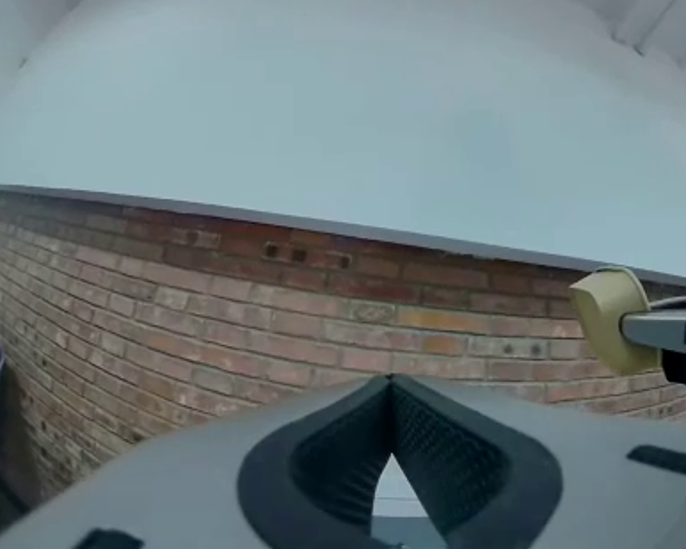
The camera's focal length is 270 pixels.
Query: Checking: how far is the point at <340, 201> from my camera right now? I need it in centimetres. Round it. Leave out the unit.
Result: 57
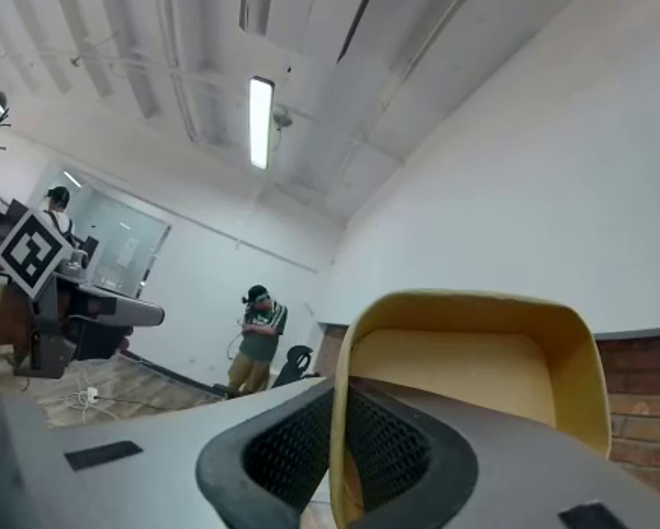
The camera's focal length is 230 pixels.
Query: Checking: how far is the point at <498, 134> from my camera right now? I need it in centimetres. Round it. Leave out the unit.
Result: 92
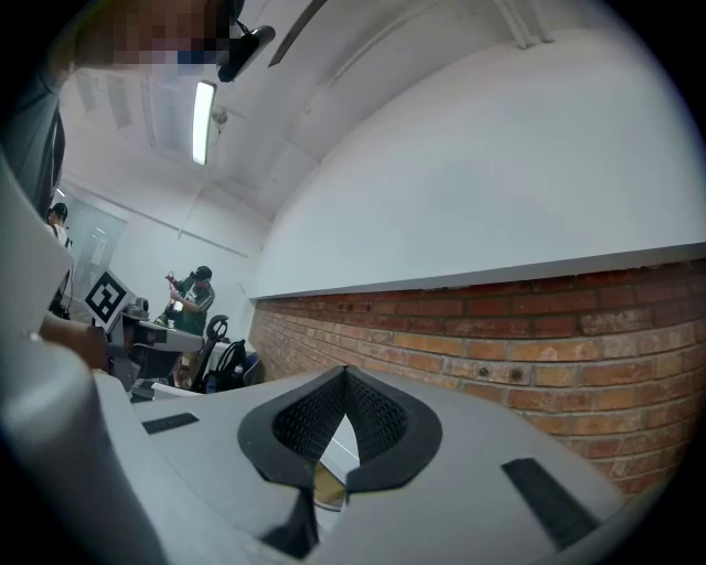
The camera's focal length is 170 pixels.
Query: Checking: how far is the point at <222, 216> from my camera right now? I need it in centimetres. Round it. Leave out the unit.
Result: 236
